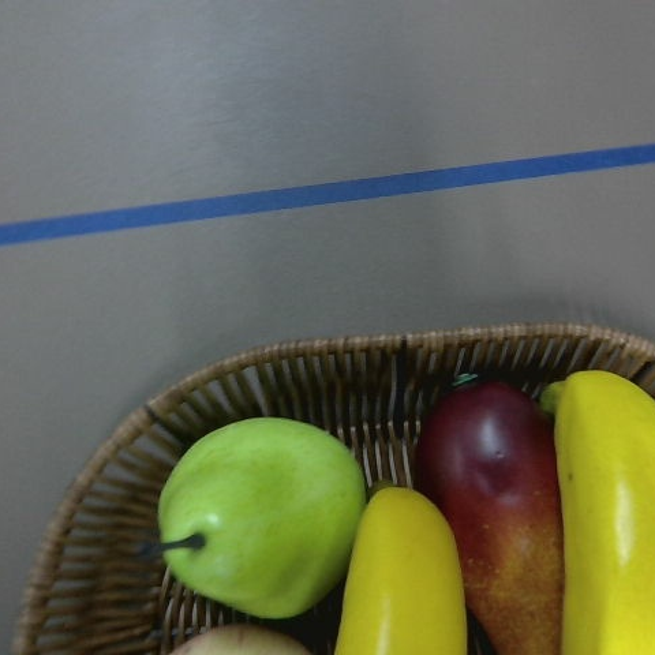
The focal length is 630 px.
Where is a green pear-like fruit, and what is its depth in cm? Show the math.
Position in the image: (262, 501)
Edges: (232, 606), (285, 419)
Apparent size = √((285 - 232)² + (606 - 419)²) = 194 px
Actual size ≈ 6.5 cm
Distance = focal length × actual size / apparent size = 630 × 6.5 / 194 = 21.1 cm
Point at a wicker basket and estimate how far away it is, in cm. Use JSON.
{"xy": [96, 599], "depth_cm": 24.0}
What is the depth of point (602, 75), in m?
0.312
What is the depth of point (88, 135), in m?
0.303
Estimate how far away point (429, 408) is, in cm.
26.2
